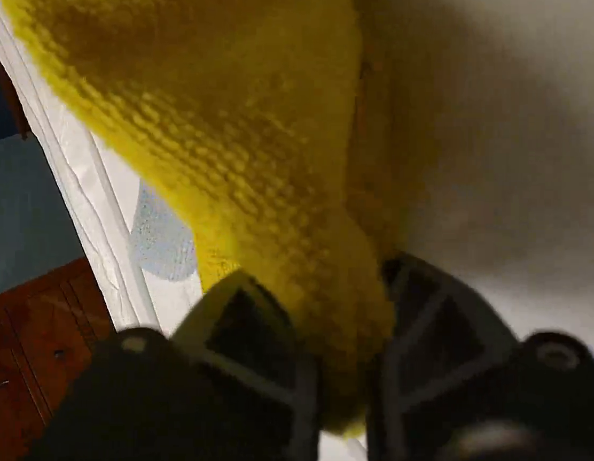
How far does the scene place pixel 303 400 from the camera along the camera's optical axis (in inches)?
3.04

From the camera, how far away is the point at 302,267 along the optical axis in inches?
3.45

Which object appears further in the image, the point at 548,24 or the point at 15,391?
the point at 15,391

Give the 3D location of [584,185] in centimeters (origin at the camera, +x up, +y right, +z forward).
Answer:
(0.6, 4.8, 8.3)

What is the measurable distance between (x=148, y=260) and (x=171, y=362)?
0.689 ft

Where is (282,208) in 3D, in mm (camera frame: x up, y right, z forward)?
(3, -3, 86)

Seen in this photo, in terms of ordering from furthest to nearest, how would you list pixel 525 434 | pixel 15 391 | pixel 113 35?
1. pixel 15 391
2. pixel 113 35
3. pixel 525 434

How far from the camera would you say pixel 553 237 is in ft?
0.30

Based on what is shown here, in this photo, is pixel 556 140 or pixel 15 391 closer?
pixel 556 140

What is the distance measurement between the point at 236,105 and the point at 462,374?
0.05 meters

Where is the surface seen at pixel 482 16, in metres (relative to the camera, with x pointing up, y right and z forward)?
(0.036, 0.032, 0.083)

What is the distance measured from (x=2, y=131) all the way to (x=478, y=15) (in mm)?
3014

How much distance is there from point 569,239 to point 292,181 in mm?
51

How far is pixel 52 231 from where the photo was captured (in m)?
2.46

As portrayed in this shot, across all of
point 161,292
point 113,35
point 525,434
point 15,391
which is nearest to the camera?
point 525,434

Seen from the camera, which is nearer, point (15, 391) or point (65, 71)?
point (65, 71)

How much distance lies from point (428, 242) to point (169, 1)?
0.08 metres

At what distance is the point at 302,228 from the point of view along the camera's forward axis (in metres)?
0.09

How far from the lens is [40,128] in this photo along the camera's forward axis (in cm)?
105.4

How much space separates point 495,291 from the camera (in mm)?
111

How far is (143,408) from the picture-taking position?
71 mm

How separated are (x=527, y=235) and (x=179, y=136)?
66mm

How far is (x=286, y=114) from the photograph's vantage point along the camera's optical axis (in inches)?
3.40
